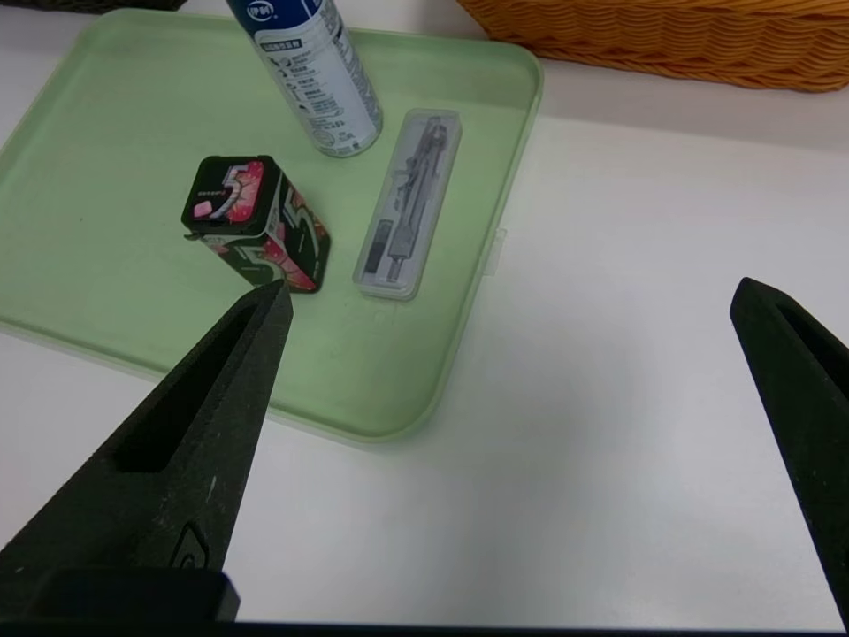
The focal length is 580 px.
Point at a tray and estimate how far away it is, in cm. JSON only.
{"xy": [64, 264], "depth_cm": 38.3}
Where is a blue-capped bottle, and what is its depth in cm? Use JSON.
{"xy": [296, 29], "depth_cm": 28.0}
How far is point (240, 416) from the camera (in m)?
0.093
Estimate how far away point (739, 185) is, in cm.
31.8
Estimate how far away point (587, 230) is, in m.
0.324
